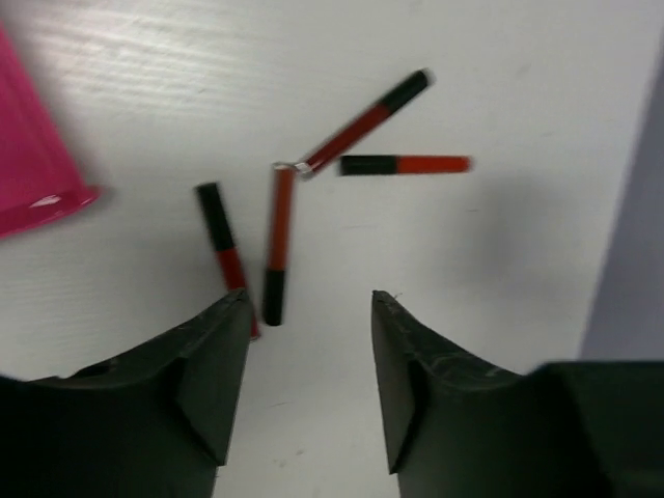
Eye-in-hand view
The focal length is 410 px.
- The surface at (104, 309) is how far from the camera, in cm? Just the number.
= 22.9
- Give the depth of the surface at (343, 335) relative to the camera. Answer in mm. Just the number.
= 306
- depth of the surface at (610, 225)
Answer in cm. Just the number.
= 40.9
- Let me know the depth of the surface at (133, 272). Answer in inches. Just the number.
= 9.1
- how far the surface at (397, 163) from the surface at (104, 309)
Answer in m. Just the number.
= 0.202
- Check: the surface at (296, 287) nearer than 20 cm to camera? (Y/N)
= N
